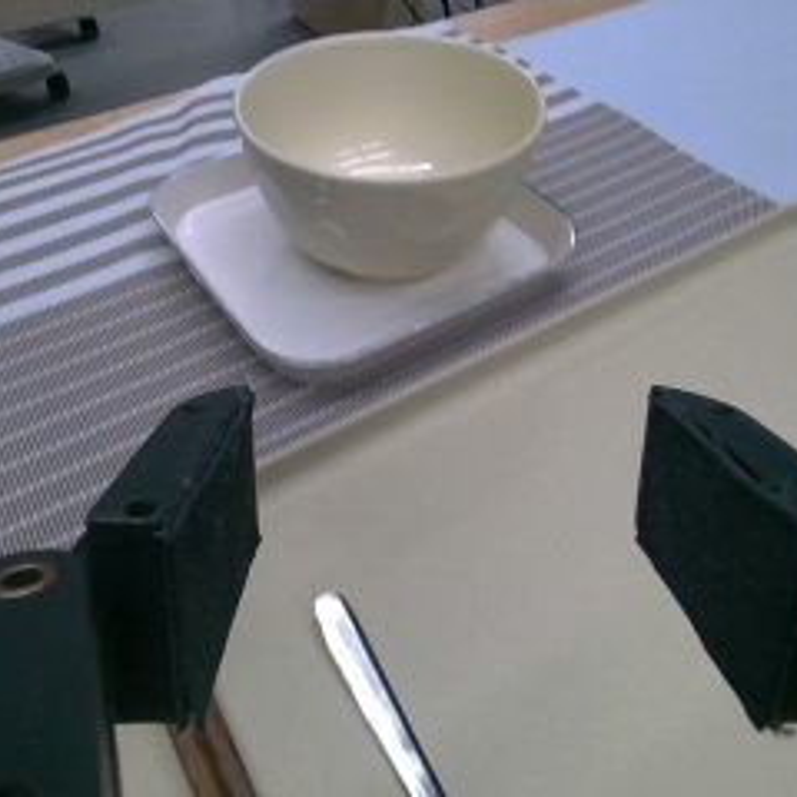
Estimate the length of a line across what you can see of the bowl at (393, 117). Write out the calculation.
Actual size ≈ 10.1 cm
Opposite edges: (247, 157), (529, 157)
Size in pixels = 529 - 247 = 282 px
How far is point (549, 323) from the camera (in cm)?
27.3
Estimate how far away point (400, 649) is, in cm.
20.0
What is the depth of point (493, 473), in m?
0.24
